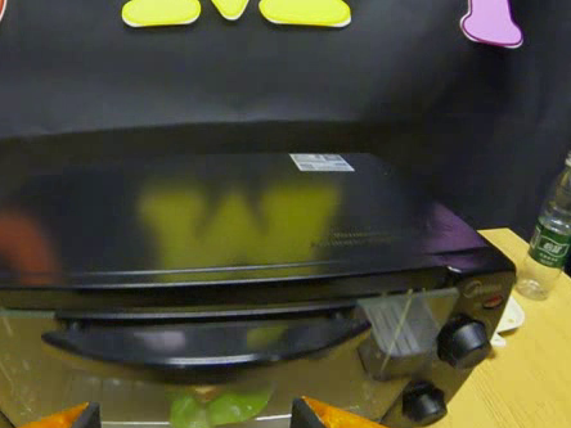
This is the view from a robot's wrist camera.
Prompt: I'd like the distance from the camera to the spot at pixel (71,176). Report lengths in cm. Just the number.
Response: 27.8

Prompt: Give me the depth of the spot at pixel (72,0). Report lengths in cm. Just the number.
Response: 41.5

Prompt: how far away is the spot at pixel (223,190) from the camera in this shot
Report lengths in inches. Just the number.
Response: 10.1

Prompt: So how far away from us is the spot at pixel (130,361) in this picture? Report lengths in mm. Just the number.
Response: 142

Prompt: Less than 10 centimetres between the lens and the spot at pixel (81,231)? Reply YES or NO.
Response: NO

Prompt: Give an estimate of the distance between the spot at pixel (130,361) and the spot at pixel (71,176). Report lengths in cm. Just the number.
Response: 19.7

